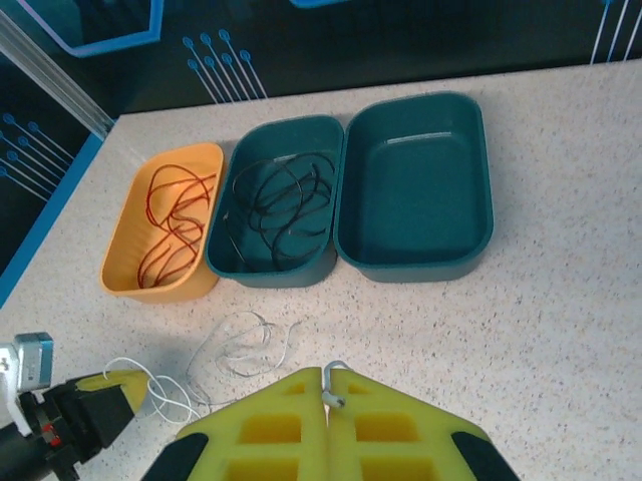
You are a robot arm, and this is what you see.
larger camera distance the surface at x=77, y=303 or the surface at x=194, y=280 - The surface at x=77, y=303.
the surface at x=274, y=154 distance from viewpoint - 597 mm.
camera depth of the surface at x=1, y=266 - 723 mm.
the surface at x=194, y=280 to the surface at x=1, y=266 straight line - 498 mm.
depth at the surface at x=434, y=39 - 547 mm.
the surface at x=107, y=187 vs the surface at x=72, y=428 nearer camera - The surface at x=72, y=428.
